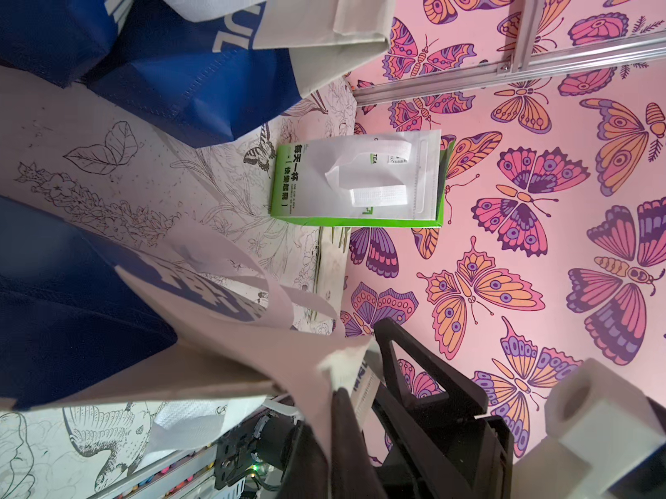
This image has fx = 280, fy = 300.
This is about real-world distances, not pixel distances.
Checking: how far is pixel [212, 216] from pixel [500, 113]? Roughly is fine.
About 68 cm.

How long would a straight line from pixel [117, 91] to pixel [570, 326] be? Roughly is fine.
About 78 cm.

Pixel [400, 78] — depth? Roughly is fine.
About 71 cm.

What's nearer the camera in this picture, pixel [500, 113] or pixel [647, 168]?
Pixel [647, 168].

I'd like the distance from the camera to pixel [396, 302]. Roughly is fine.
About 72 cm.

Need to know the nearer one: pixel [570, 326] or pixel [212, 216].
Pixel [212, 216].

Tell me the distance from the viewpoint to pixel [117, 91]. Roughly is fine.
About 24 cm.

